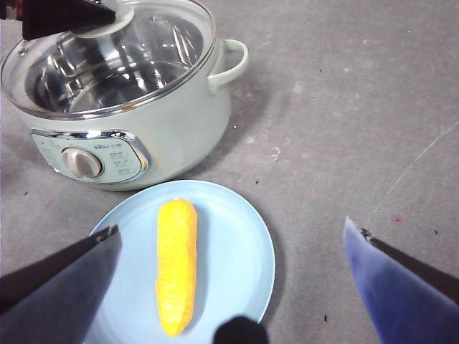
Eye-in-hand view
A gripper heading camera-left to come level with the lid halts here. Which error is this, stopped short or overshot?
stopped short
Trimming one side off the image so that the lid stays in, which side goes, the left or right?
right
